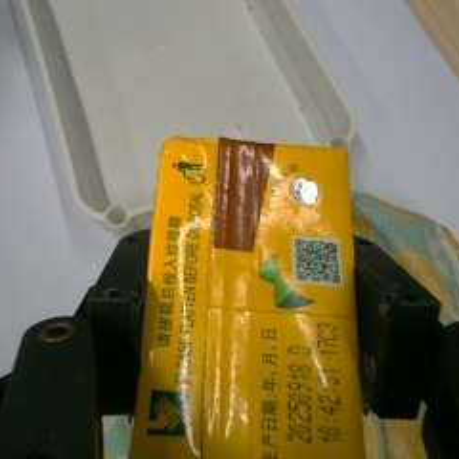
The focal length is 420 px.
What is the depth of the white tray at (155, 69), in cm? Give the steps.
Actual size ≈ 22.4 cm
Edge pixels: (44, 122), (316, 52)
Apparent size = √((316 - 44)² + (122 - 52)²) = 281 px
Depth = focal length × actual size / apparent size = 420 × 22.4 / 281 = 33.5 cm
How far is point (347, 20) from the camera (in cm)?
38.4
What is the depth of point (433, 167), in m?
0.34
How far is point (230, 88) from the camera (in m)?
0.35
